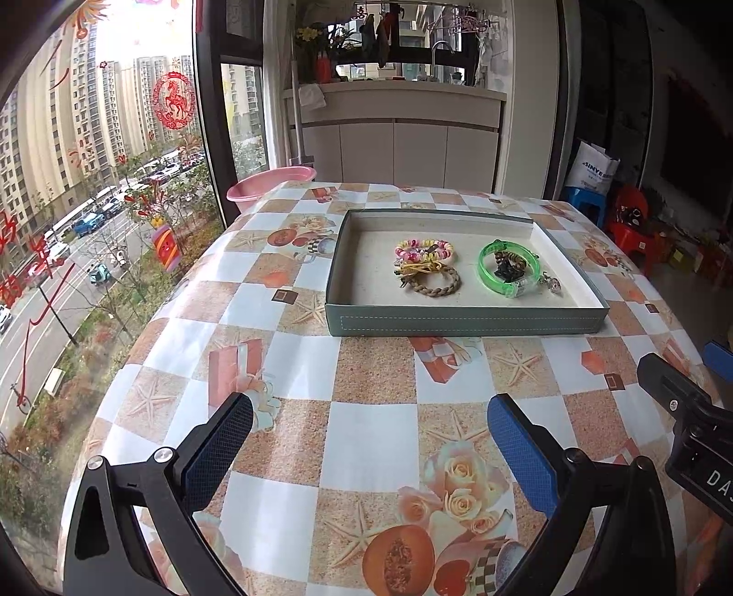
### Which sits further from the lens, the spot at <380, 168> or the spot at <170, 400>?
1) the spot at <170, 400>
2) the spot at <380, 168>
2)

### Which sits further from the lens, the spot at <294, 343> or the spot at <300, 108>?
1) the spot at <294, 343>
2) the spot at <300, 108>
2)

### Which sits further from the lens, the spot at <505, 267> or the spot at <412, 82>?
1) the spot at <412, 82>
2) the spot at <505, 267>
1)

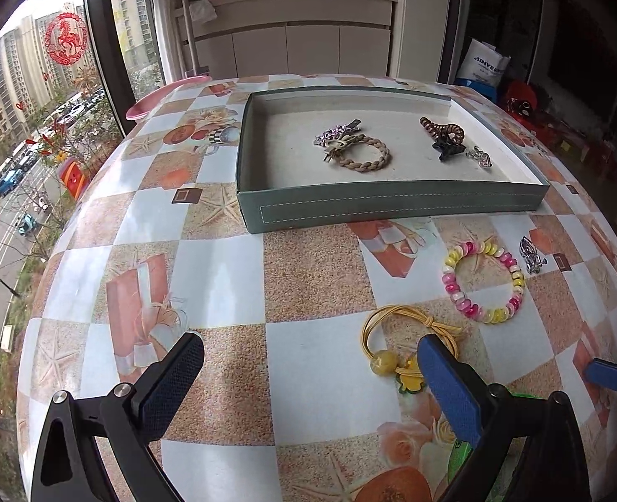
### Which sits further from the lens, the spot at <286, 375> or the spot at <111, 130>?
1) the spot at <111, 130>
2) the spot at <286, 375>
1)

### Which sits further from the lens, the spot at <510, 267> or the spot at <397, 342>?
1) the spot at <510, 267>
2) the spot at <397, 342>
1)

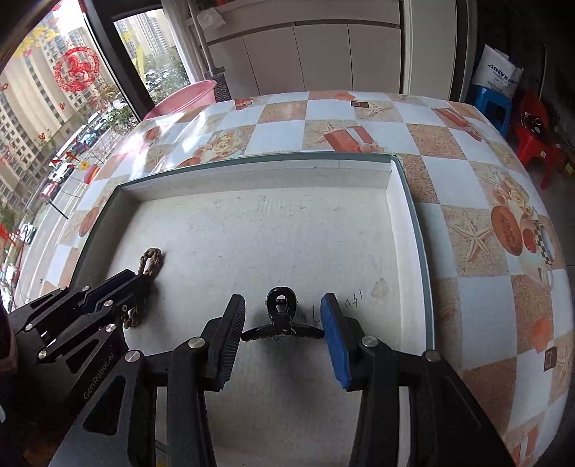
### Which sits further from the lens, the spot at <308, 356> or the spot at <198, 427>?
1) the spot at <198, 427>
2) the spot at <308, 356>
2)

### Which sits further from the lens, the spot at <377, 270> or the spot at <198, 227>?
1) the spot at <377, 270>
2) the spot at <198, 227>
2)

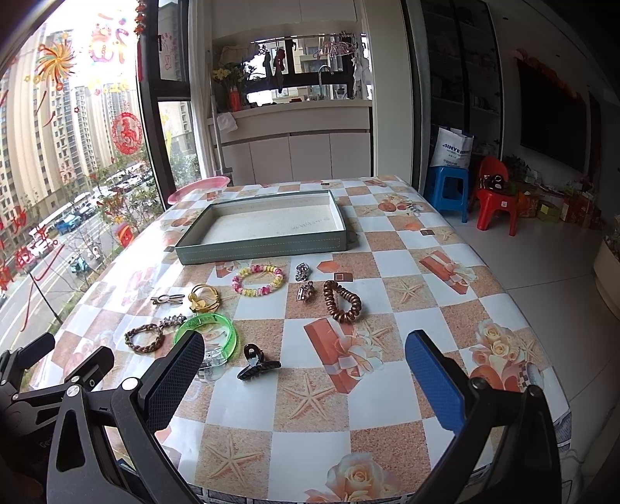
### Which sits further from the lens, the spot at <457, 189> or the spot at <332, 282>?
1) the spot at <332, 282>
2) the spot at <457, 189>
2)

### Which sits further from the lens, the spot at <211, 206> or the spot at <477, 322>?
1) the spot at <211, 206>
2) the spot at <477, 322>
1)

